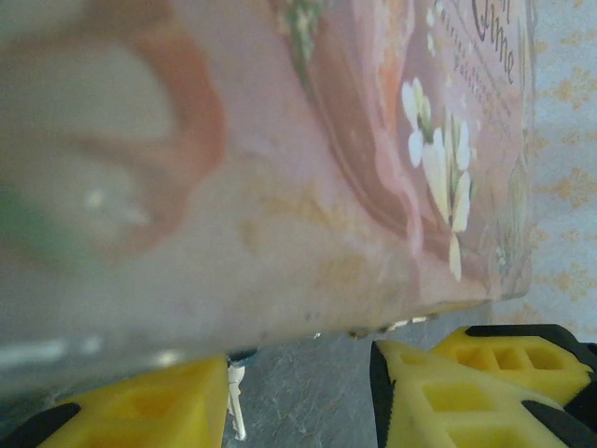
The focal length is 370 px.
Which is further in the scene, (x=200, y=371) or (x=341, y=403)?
(x=341, y=403)

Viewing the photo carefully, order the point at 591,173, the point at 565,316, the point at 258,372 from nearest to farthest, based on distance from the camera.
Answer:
the point at 258,372 → the point at 591,173 → the point at 565,316

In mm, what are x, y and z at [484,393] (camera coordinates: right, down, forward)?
(35, 31, 66)

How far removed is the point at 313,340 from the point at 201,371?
0.11 m

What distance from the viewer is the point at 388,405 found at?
7.3cm

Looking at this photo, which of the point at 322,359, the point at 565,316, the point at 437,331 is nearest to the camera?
the point at 322,359

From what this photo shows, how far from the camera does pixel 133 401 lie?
6.6 cm

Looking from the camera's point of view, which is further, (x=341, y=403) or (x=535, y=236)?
(x=535, y=236)

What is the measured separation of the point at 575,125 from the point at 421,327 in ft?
1.47

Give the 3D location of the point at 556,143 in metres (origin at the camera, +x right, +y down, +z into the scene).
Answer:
(0.394, -0.122, 0.545)

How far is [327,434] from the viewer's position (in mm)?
190

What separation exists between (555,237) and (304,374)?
55.5cm

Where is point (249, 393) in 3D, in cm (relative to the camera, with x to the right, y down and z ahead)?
(-1.8, 6.7, 14.4)

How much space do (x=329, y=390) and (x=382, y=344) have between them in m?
0.12

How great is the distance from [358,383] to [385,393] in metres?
0.15

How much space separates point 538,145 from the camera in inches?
21.95

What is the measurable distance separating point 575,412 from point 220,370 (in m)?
0.12

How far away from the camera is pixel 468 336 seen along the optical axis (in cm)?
14.2

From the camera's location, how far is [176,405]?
0.06m

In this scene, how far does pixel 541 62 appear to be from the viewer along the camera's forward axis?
0.55m

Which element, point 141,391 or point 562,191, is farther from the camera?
point 562,191

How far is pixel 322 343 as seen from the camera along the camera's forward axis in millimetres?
184

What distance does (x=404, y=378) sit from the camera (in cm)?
7.1
